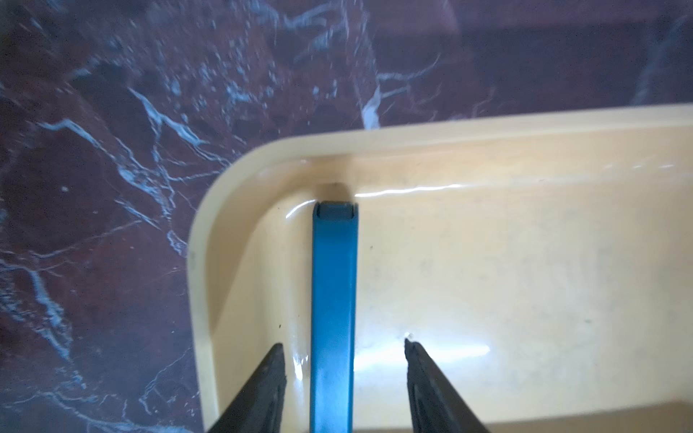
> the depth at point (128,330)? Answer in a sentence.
The distance between the camera and point (128,330) comes out to 179 mm.
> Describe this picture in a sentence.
A long blue object with a dark end lies in a shiny cream-coloured tray on a dark marbled surface, with two black gripper fingers at the bottom edge.
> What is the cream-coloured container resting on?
A dark marbled surface.
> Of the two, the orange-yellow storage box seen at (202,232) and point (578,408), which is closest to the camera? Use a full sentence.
Between point (578,408) and the orange-yellow storage box seen at (202,232), the nearer to the camera turns out to be the orange-yellow storage box seen at (202,232).
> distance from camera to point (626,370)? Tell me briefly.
Looking through the camera, point (626,370) is about 184 mm away.
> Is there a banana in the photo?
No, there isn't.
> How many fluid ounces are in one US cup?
There are 8 US fluid ounces in one US cup.
